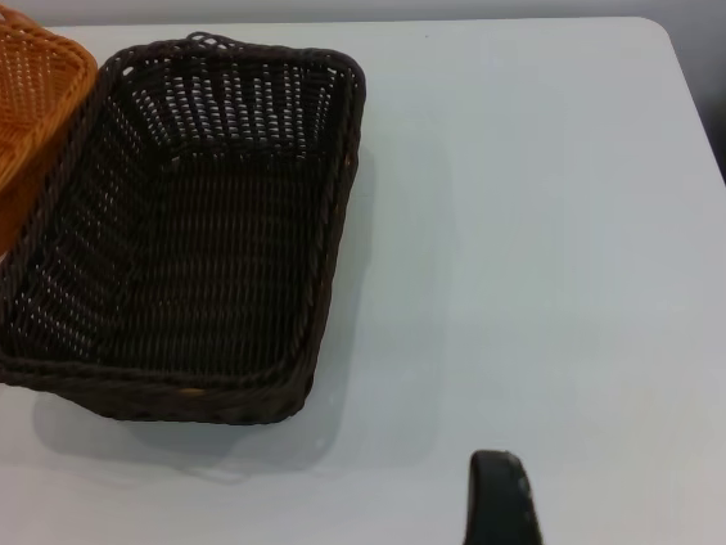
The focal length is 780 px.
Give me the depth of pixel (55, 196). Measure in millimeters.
562 millimetres.
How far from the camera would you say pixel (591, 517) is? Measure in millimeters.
480 millimetres.
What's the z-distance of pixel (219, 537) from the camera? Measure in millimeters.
479 millimetres.
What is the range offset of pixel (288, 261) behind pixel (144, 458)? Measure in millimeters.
115 millimetres.
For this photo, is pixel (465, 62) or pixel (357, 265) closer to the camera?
Pixel (357, 265).
